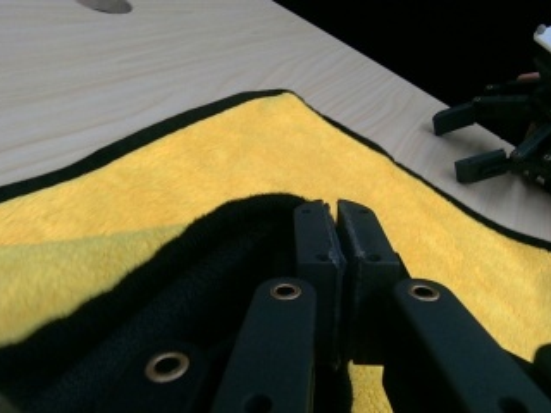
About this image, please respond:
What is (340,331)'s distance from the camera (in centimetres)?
8.3

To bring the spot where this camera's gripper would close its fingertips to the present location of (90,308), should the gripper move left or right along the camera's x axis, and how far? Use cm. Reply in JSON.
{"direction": "left", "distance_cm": 7.5}

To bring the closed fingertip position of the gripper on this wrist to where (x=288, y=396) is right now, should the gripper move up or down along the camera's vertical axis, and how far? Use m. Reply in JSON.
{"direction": "down", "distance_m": 0.018}

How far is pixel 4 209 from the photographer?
17.1 cm

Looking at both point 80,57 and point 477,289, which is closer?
point 477,289

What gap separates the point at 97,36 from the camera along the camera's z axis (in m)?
0.304

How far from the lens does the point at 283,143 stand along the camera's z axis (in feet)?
0.914

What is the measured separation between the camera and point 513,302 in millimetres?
233

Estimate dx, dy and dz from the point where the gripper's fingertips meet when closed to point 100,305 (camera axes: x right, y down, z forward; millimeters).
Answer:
(-73, 25, 10)

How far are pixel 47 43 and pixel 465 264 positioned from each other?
1.093ft

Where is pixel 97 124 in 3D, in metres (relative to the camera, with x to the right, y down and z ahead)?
(-0.107, -0.049, 0.230)

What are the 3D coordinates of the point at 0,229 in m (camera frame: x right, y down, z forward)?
(-0.116, 0.010, 0.163)

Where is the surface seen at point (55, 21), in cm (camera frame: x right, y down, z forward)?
(-17.2, -14.6, 30.0)

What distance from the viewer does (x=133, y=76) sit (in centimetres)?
27.9

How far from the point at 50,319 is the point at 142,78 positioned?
0.700 feet

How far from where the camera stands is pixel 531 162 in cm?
28.8

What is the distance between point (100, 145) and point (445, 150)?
1.009ft

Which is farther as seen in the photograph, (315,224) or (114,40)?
(114,40)

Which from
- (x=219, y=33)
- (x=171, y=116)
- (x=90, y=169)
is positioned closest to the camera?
(x=90, y=169)

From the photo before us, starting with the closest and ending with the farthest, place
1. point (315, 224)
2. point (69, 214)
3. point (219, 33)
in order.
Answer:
point (315, 224), point (69, 214), point (219, 33)

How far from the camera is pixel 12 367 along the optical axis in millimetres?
102

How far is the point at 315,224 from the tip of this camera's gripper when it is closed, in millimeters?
17

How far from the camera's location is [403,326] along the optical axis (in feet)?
0.210

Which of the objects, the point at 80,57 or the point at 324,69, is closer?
the point at 80,57

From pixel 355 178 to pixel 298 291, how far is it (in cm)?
21.5

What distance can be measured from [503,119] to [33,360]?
0.401 meters

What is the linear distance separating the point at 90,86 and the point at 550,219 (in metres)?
0.397
